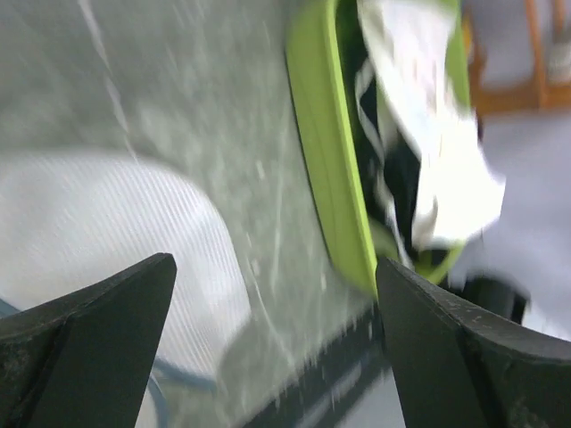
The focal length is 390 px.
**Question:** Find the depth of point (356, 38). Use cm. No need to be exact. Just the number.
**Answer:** 39

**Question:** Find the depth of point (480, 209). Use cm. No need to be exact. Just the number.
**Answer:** 42

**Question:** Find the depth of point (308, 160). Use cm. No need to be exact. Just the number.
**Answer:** 40

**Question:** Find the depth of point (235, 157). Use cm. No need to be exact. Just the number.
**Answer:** 35

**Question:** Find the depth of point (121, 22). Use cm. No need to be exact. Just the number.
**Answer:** 27

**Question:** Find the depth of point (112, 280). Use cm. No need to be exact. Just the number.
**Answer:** 11

